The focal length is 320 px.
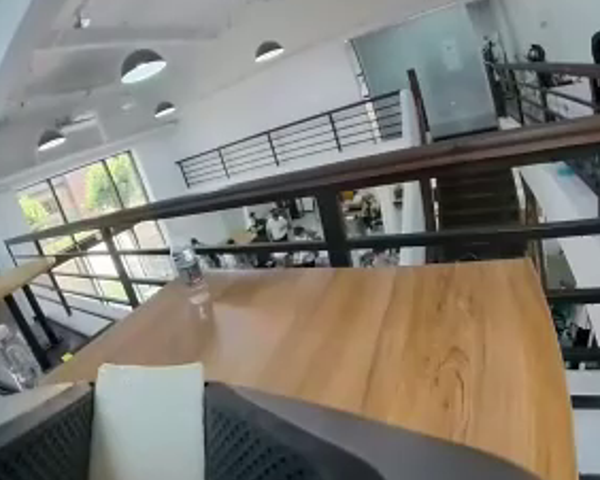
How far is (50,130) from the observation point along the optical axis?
3.753 meters

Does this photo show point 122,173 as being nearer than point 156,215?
No

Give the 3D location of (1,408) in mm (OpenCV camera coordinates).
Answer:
(-79, 52, 58)

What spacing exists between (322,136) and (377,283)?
514.9cm

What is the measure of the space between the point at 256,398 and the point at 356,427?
0.031 meters

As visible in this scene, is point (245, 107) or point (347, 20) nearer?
point (347, 20)

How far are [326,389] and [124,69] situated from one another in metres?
3.156

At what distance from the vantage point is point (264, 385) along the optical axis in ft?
1.818

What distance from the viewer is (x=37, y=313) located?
1883 mm

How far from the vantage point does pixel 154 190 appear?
19.714 ft

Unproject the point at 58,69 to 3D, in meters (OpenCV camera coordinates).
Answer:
(-3.167, -2.543, 3.296)

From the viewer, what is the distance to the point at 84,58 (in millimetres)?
3460

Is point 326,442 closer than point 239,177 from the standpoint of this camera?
Yes

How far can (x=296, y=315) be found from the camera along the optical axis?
736mm

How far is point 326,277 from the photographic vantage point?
2.837 feet

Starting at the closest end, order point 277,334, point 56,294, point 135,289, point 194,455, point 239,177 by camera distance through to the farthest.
1. point 194,455
2. point 277,334
3. point 135,289
4. point 56,294
5. point 239,177

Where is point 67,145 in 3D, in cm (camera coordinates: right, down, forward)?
(-367.6, -163.2, 416.8)

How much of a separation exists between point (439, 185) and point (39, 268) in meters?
4.666

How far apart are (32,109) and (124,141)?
1841 mm

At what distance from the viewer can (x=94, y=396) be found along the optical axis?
85 millimetres

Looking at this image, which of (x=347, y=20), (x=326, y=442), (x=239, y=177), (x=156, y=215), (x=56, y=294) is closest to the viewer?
(x=326, y=442)

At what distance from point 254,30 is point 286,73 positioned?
0.901 meters

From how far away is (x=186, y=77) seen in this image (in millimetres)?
5571
